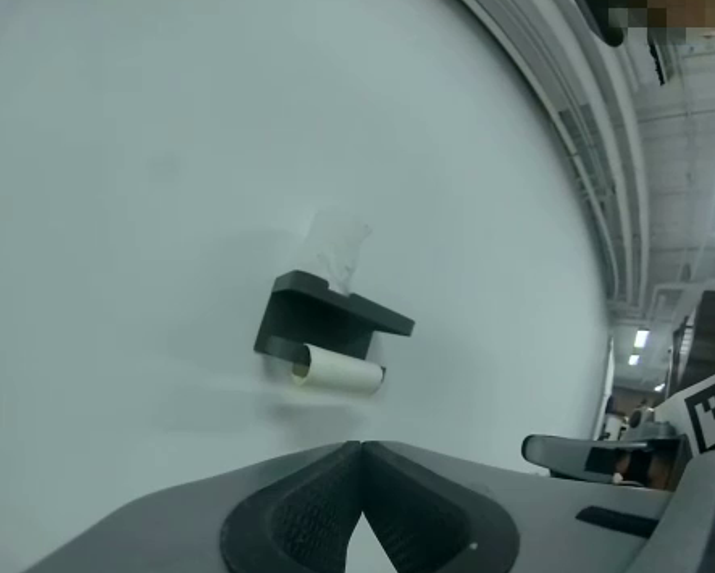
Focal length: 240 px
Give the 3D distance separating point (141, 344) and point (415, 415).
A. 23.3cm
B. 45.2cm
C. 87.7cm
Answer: B
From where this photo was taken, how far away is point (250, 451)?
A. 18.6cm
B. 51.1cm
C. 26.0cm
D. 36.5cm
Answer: C
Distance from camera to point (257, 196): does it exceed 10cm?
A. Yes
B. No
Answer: A
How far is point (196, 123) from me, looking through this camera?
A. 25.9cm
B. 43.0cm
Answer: A
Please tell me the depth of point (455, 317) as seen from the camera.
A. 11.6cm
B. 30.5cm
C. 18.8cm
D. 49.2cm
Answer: D
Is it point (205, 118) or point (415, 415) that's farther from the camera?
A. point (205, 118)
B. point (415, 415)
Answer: B
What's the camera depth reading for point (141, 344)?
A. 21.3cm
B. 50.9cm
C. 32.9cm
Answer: A
